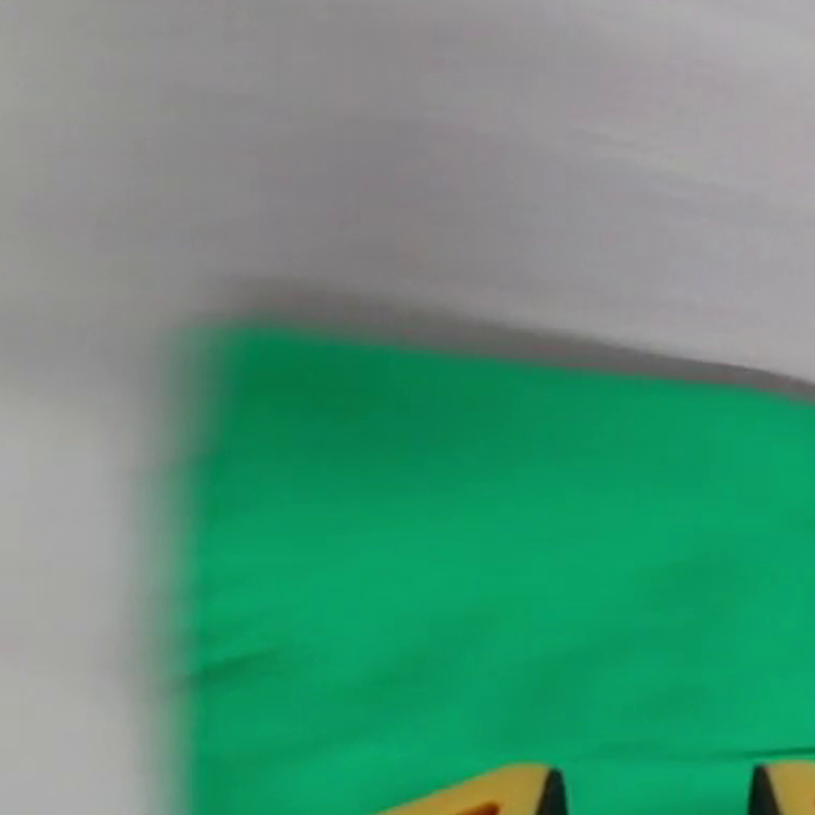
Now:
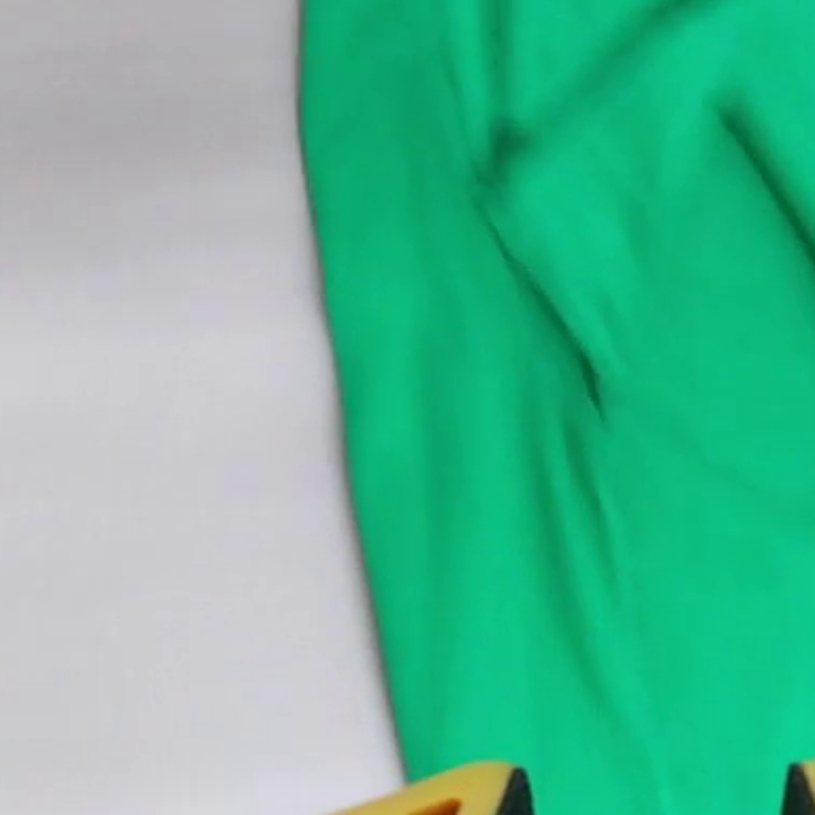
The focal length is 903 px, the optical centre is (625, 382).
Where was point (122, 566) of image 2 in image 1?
out of view
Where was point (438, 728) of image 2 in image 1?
out of view
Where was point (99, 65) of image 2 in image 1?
out of view
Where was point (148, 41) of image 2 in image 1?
out of view
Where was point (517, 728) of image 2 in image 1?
out of view
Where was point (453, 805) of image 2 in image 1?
on the gripper
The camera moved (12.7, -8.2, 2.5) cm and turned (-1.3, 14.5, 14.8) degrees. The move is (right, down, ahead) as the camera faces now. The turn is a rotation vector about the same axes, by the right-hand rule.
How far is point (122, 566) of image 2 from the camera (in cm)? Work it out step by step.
In image 1: out of view, so can't triangulate
Estimated depth ~ 19.2 cm
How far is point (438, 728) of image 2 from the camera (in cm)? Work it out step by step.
In image 1: out of view, so can't triangulate
Estimated depth ~ 22.6 cm
